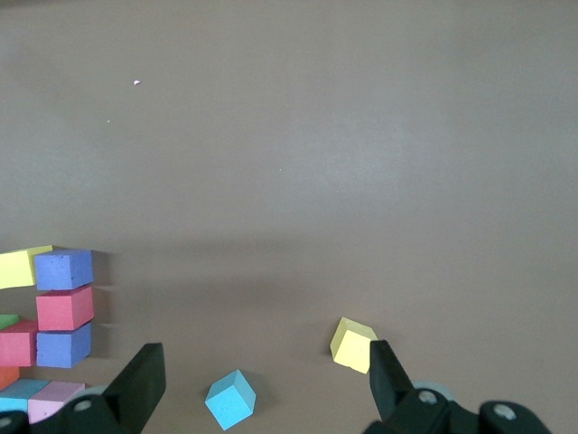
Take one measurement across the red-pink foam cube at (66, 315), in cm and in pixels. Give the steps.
Actual span ≈ 6.8 cm
Edges: (62, 290), (69, 330)
Apparent span = sqrt((69 - 62)^2 + (330 - 290)^2) = 41 px
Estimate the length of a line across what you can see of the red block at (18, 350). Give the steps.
Actual span ≈ 7.2 cm
Edges: (18, 323), (18, 365)
Apparent span = 365 - 323 = 42 px
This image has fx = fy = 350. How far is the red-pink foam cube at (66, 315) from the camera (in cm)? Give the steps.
Distance from the camera = focal length * actual span / apparent span = 350 * 6.8 / 41 = 58.0 cm
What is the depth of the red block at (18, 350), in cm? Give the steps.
Distance from the camera = focal length * actual span / apparent span = 350 * 7.2 / 42 = 60.0 cm
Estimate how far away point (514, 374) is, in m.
0.632
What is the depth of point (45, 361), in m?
0.589
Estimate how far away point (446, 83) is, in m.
0.596
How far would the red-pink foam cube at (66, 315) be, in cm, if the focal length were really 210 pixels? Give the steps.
Distance from the camera = focal length * actual span / apparent span = 210 * 6.8 / 41 = 34.8 cm
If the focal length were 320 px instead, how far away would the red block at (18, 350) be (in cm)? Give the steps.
Distance from the camera = focal length * actual span / apparent span = 320 * 7.2 / 42 = 54.9 cm
